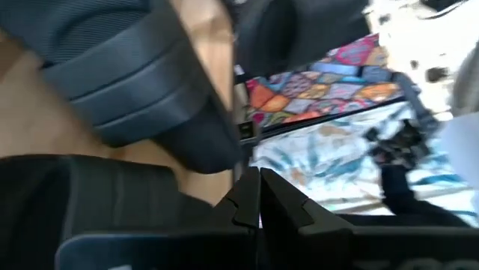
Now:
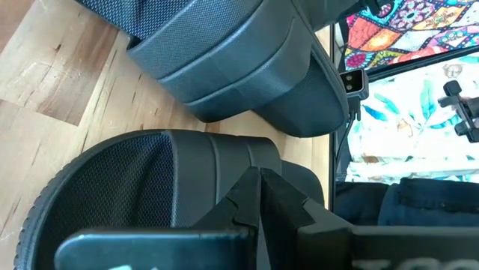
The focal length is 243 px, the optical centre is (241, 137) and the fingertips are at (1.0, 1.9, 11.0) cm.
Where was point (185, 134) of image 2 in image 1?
[87, 159]
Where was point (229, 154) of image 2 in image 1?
[131, 177]
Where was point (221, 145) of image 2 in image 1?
[125, 169]
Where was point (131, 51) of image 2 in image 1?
[45, 70]
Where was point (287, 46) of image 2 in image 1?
[190, 85]
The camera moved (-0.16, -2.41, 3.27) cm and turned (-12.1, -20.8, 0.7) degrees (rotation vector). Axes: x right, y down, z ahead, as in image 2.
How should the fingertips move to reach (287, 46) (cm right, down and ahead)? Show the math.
Same point in image 1: (190, 85)
Lens distortion: small
Without the rotation = (190, 85) rotated by (12.1, 20.8, -0.7) degrees = (278, 28)
Parallax in y = 28 − 46 = -18 px
Pixels from centre = 28 − 137 = -109 px
Depth = (focal length × move down − pixels from centre × move ahead) ÷ parallax = (243 × (-2.41) − (-109) × 3.27) ÷ (-18) = (-585.63 − (-356.43)) ÷ (-18) = -229.2 ÷ (-18) = 12.7 cm
Right of the camera = (x − centre x) × depth ÷ focal length = (287 − 241) × 12.7 ÷ 243 = 2.4 cm
Down from the camera = (y − centre y) × depth ÷ focal length = (46 − 137) × 12.7 ÷ 243 = -4.8 cm
From the fingertips = (right, down, depth) − fingertips = (2.4, -4.8, 12.7) − (1.0, 1.9, 11.0) = (1.4, -6.7, 1.7) cm
Between the fingers? no
